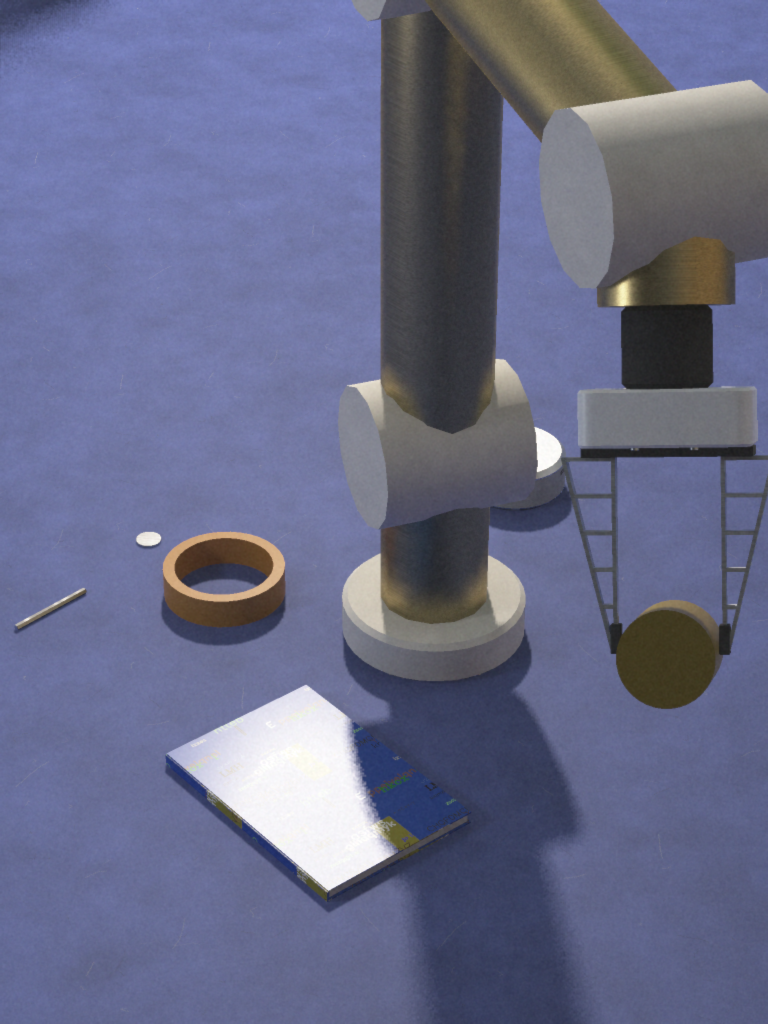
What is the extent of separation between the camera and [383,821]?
167.6 cm

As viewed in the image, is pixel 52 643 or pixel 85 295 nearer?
pixel 52 643

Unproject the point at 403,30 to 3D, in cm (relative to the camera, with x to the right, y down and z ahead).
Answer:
(1.2, -30.6, 157.5)

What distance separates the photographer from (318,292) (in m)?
2.31

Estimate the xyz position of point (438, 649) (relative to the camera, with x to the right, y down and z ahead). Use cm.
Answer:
(4.0, 10.0, 180.0)

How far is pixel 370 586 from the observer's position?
1860 mm

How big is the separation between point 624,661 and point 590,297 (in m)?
0.93

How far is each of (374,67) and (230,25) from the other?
0.20 meters

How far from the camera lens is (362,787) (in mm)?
1705

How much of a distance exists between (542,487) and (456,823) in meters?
0.40

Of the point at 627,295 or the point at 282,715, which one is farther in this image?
the point at 282,715

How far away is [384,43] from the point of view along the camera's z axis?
1602 mm

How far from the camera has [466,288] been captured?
167.2 cm

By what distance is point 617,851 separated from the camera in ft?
5.46

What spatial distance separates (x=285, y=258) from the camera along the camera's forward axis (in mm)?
2371

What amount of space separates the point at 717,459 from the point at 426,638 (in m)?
0.39

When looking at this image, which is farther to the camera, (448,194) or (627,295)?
(448,194)
